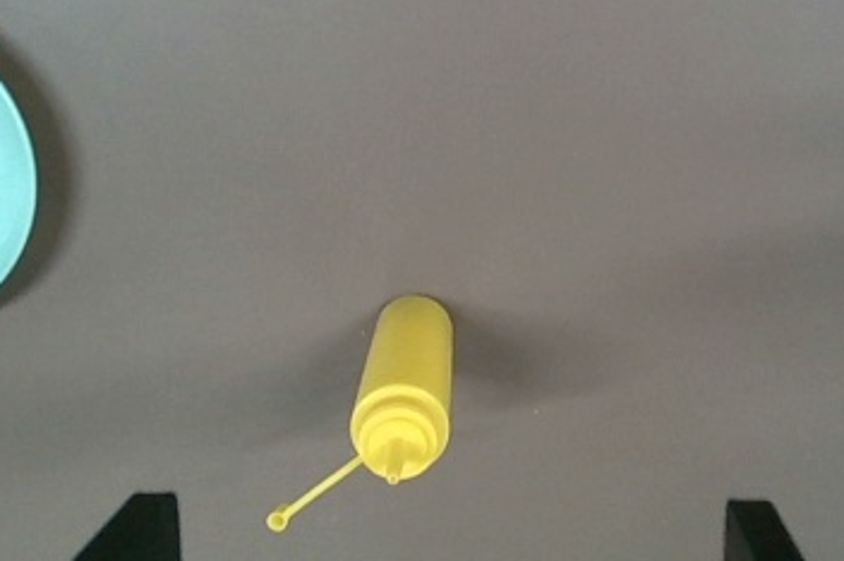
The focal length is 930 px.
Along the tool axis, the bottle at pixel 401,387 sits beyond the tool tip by 11.0in.
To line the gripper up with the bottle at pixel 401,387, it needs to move 1.7in left.
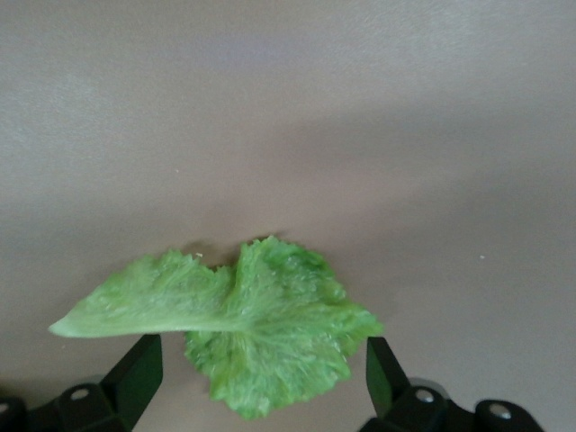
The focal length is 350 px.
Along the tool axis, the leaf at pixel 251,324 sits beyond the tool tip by 1.3in.
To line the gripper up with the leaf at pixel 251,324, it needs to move 0.4in left.
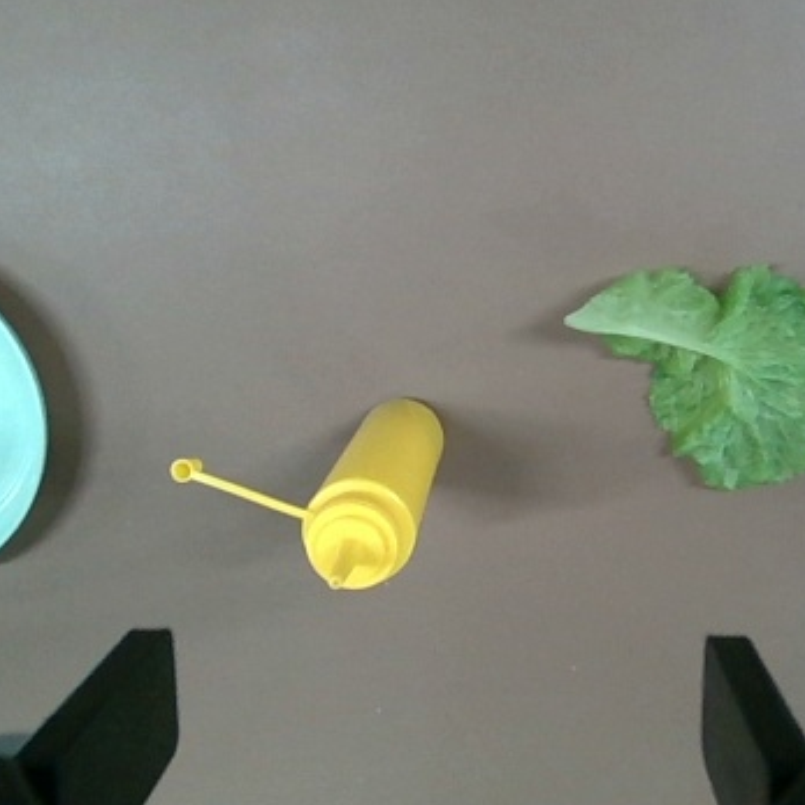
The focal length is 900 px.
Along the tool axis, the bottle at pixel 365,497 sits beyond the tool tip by 8.1in.
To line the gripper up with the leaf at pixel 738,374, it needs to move 5.4in right.
